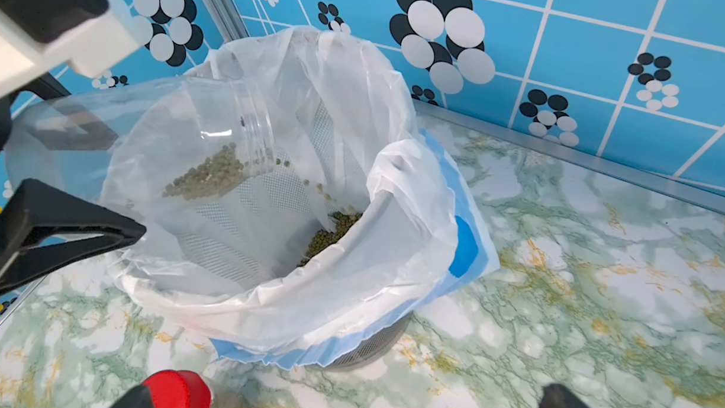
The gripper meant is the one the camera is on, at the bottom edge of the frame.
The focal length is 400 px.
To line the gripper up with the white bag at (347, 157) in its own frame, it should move 0.9 cm right and 7.0 cm down.
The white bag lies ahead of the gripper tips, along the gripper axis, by 30.3 cm.
